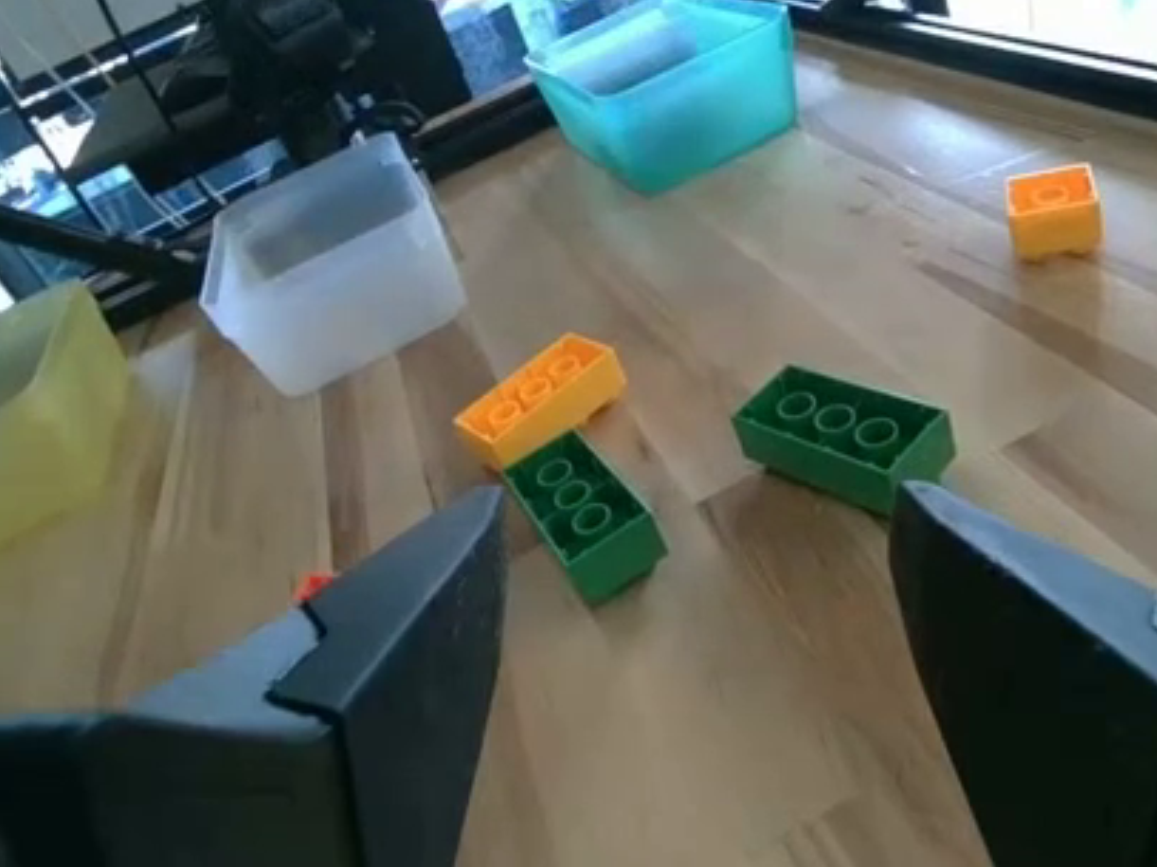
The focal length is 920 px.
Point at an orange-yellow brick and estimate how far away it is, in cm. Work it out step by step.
Pixel: (1050, 200)
Edges: (1047, 172), (1059, 251)
Span in the image = √((1059 − 1047)² + (251 − 172)²) = 80 px
Real span ≈ 3.3 cm
Distance = focal length × real span ÷ span in the image = 920 × 3.3 ÷ 80 = 38.0 cm
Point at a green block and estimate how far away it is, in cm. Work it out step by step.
Pixel: (837, 433)
Edges: (746, 407), (938, 471)
Span in the image = √((938 − 746)² + (471 − 407)²) = 202 px
Real span ≈ 6.7 cm
Distance = focal length × real span ÷ span in the image = 920 × 6.7 ÷ 202 = 30.5 cm
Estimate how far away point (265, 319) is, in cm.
46.2
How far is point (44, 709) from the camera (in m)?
0.348
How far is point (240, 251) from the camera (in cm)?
57.9
